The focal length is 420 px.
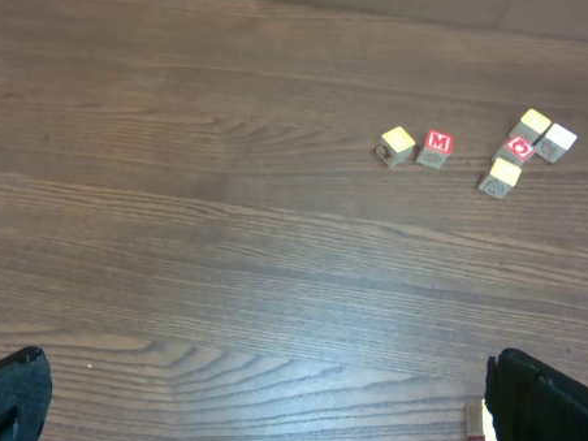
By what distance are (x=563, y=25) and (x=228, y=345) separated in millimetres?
685

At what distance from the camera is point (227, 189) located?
1.582 feet

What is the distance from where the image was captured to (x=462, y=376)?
0.415 meters

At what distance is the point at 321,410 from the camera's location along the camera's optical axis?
38.5 centimetres

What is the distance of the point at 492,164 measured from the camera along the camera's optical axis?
0.543m

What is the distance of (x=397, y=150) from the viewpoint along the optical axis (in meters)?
0.499

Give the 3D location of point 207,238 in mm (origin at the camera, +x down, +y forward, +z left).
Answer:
(20, 450, 94)

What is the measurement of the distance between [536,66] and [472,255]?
1.136 feet

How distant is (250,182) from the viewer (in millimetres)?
490

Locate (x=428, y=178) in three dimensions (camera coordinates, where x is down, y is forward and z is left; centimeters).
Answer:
(-5.0, 52.2, -16.1)

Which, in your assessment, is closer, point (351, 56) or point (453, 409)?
point (453, 409)

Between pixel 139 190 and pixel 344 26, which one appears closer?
pixel 139 190

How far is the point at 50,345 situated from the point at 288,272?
240 mm

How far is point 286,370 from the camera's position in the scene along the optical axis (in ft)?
1.303

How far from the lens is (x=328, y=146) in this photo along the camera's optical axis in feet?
1.733

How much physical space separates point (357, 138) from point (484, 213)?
0.573 ft

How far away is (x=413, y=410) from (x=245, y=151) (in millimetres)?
329

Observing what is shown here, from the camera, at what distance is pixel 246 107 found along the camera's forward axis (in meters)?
0.542

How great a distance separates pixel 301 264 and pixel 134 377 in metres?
0.196

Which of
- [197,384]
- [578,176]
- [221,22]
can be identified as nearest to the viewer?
[197,384]

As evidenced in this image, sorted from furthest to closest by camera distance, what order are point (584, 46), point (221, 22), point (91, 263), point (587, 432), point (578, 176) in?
point (584, 46) > point (221, 22) > point (578, 176) > point (91, 263) > point (587, 432)

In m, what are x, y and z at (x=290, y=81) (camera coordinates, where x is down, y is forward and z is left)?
(-0.188, 0.573, 0.006)

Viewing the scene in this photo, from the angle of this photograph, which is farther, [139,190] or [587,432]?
[139,190]
